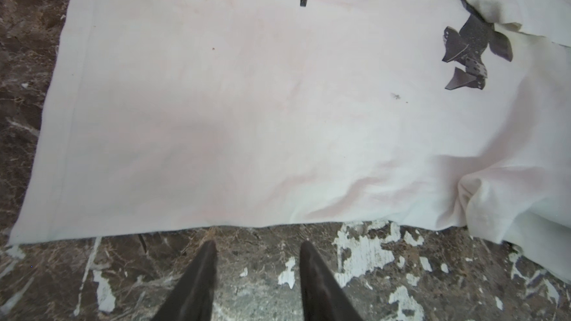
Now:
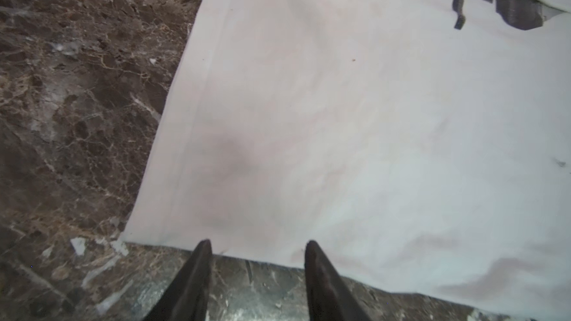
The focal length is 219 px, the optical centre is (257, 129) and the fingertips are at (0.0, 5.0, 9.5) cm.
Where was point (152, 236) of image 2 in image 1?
[40, 233]
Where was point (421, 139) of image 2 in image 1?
[281, 101]
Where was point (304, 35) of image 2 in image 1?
[167, 36]
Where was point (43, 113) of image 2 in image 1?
out of view
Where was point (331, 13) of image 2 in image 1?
[189, 13]
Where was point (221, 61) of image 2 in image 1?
[90, 72]
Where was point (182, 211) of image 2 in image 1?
[71, 207]
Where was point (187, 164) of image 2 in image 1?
[71, 167]
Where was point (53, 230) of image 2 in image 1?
out of view
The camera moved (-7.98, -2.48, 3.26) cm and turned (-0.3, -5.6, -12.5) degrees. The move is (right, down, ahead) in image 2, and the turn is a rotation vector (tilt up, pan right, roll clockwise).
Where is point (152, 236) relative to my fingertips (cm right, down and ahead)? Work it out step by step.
In image 1: (40, 233)
Lens distortion: small
Corrected for the turn = (40, 233) rotated by (0.3, 5.6, 12.5) degrees = (64, 180)
Disparity in x = 64 - 152 = -88 px
Pixels from centre = 64 - 257 = -193 px
Depth = (focal length * move right - pixels from centre * move ahead) / disparity = (219 * (-7.98) - (-193) * 3.26) / (-88) = (-1747.62 - (-629.18)) / (-88) = -1118.44 / (-88) = 12.7 cm
Right of the camera ~ -6.1 cm
Down from the camera ~ 5.8 cm
Offset = (right, down, depth) - fingertips = (-6.1, 5.8, 12.7) - (0.0, 5.0, 9.5) = (-6.1, 0.8, 3.2) cm
Would closing now pinch that exact spot? no
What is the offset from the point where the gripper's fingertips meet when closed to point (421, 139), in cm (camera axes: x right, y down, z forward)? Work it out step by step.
In image 1: (281, 101)
Lens distortion: small
Corrected for the turn = (281, 101) rotated by (0.3, 5.6, 12.5) degrees = (309, 108)
Disparity in x = 309 - 421 = -112 px
Pixels from centre = 309 - 257 = 52 px
Depth = (focal length * move right - pixels from centre * move ahead) / disparity = (219 * (-7.98) - 52 * 3.26) / (-112) = (-1747.62 - 169.52) / (-112) = -1917.14 / (-112) = 17.1 cm
Right of the camera = (x - centre x) * depth / focal length = (421 - 257) * 17.1 / 219 = 12.8 cm
Down from the camera = (y - centre y) * depth / focal length = (139 - 129) * 17.1 / 219 = 0.8 cm
Offset = (right, down, depth) - fingertips = (12.8, 0.8, 17.1) - (0.0, 5.0, 9.5) = (12.8, -4.2, 7.6) cm
Would closing now pinch that exact spot? no
